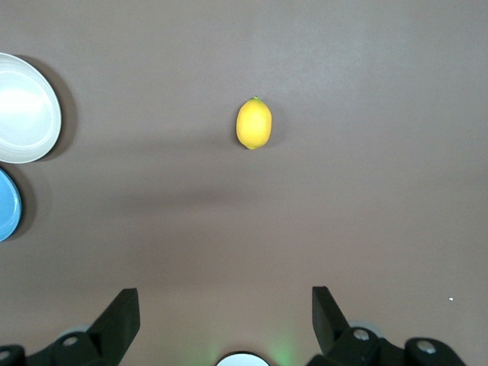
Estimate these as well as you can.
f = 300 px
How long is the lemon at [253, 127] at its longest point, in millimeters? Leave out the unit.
89
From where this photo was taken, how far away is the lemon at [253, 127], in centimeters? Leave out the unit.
50.8
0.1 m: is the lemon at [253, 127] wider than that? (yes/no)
No
